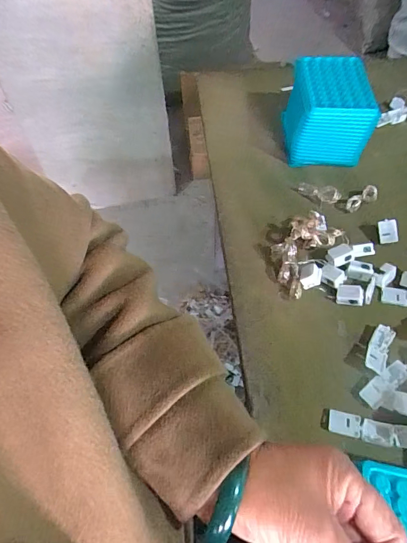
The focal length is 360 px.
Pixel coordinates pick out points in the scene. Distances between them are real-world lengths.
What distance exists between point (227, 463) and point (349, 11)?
8.182ft

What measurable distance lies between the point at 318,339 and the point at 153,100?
0.87 metres

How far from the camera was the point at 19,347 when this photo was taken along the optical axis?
14.6 centimetres

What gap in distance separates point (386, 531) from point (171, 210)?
1.23 meters

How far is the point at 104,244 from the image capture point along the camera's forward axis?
0.907 ft

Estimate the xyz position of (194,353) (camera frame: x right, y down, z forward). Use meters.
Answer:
(-0.006, 0.055, 0.245)

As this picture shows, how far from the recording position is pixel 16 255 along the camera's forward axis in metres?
0.14

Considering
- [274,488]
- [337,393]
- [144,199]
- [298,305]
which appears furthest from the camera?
[144,199]

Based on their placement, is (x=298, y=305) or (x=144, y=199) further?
(x=144, y=199)

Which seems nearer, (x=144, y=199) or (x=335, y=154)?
(x=335, y=154)

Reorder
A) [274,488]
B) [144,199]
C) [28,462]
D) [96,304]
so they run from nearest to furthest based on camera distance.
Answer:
[28,462] < [274,488] < [96,304] < [144,199]

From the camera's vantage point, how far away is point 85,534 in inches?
6.58

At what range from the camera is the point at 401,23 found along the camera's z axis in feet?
4.82

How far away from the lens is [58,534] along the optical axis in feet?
0.55

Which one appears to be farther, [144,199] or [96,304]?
[144,199]

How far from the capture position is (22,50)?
86.0 centimetres

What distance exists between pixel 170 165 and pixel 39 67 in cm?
46.8

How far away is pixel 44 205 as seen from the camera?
0.747ft

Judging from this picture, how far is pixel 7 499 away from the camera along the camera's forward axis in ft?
0.51

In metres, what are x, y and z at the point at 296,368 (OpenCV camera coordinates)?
(0.093, 0.097, 0.364)

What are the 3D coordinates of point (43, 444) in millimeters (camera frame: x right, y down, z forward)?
(-68, 74, 156)

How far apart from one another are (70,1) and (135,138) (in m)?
0.39

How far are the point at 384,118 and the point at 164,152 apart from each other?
77.2 cm
